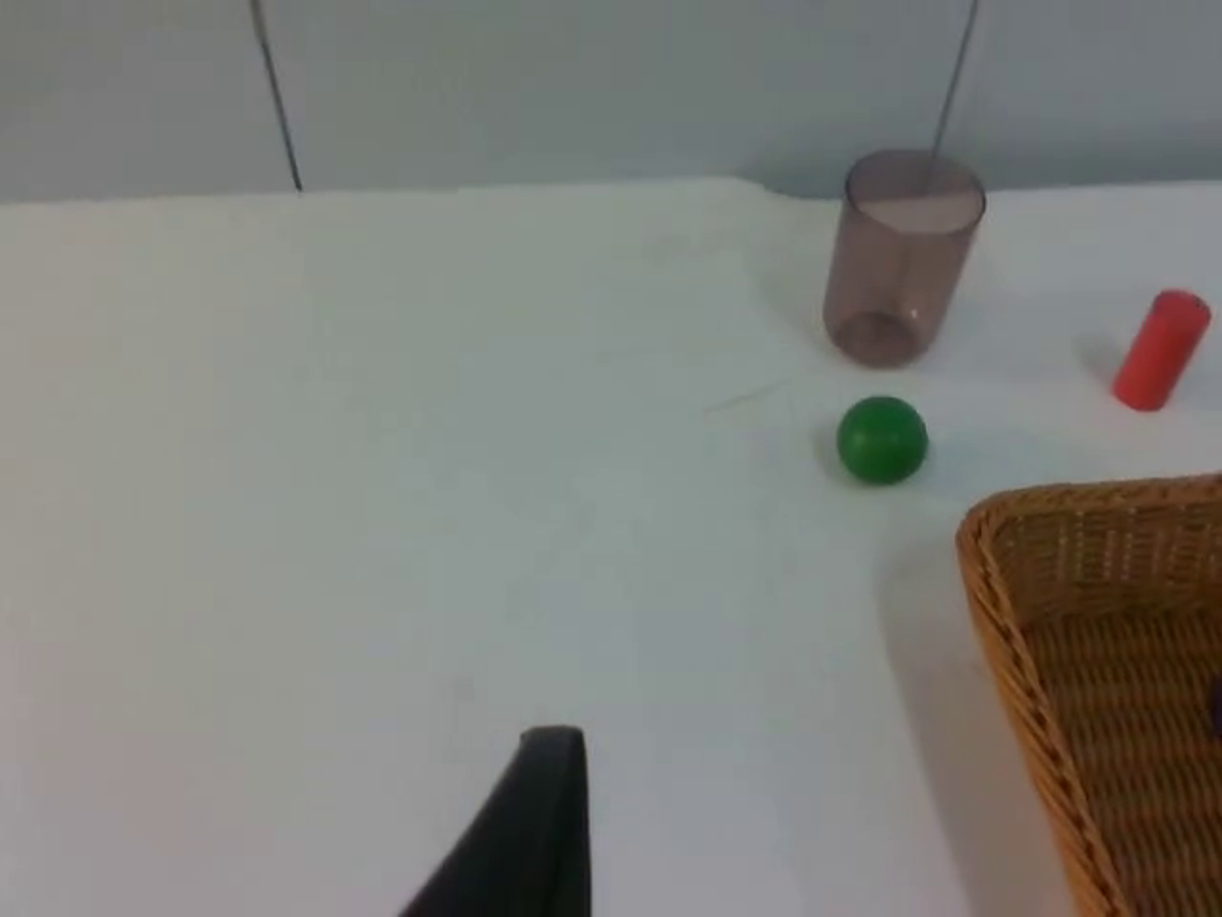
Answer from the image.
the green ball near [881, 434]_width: 44mm
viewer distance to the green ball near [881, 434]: 589mm
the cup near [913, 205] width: 67mm
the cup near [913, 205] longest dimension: 117mm
